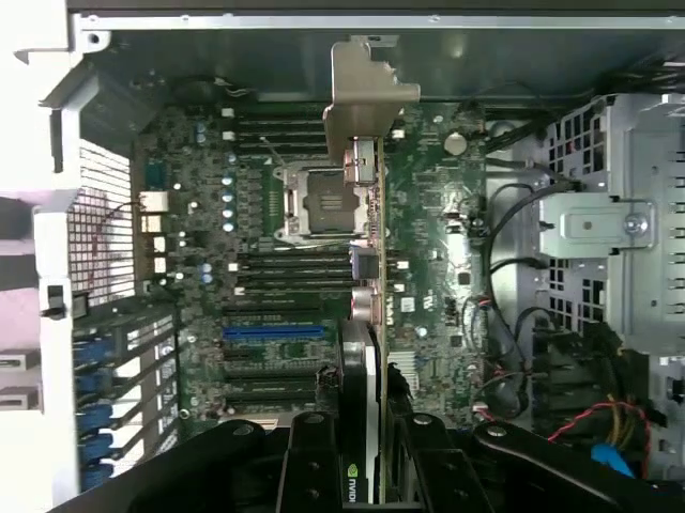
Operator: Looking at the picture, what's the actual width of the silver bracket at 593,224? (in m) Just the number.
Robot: 0.047
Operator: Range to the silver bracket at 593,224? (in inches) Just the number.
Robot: 12.2
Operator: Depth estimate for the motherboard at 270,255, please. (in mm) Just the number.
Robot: 381
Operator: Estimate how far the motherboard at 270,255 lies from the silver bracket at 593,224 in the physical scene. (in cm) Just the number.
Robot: 26.2
